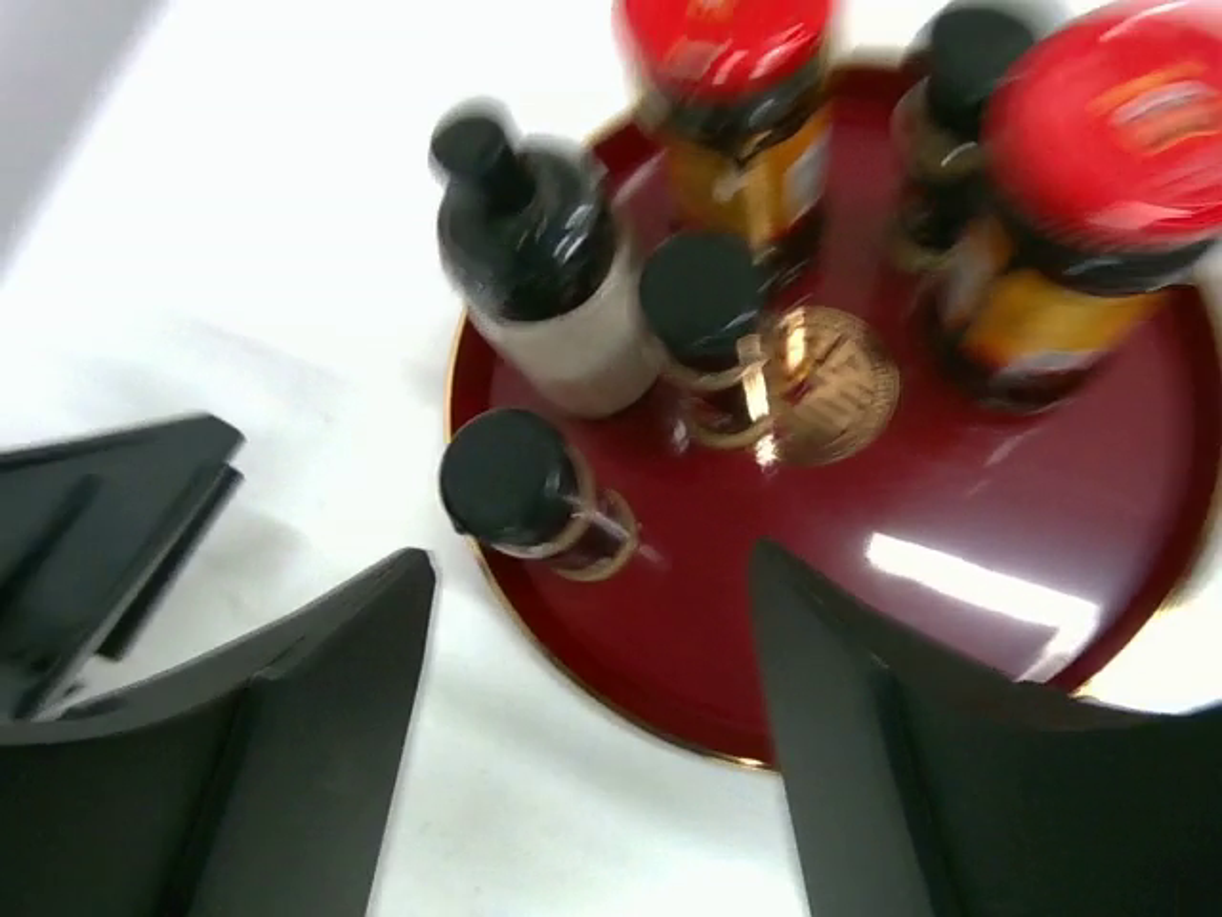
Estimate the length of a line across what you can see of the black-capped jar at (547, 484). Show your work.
Real size ≈ 3.8 cm
Opposite edges: (513, 554), (567, 445)
Size in the image = √((567 − 513)² + (554 − 445)²) = 122 px
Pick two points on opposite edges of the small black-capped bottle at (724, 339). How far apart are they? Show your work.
Real size ≈ 3.0 cm
Opposite edges: (659, 342), (760, 338)
Size in the image = √((760 − 659)² + (342 − 338)²) = 101 px
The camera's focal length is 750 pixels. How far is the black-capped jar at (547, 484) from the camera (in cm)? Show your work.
Depth = focal length × real size ÷ size in the image = 750 × 3.8 ÷ 122 = 23.4 cm
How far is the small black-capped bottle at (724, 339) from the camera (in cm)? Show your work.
Depth = focal length × real size ÷ size in the image = 750 × 3.0 ÷ 101 = 22.3 cm
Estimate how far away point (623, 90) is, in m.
0.377
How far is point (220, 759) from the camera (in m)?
0.070
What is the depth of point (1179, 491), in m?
0.267
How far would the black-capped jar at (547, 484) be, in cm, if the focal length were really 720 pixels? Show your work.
Depth = focal length × real size ÷ size in the image = 720 × 3.8 ÷ 122 = 22.4 cm
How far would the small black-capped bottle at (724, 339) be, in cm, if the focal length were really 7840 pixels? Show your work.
Depth = focal length × real size ÷ size in the image = 7840 × 3.0 ÷ 101 = 232.9 cm
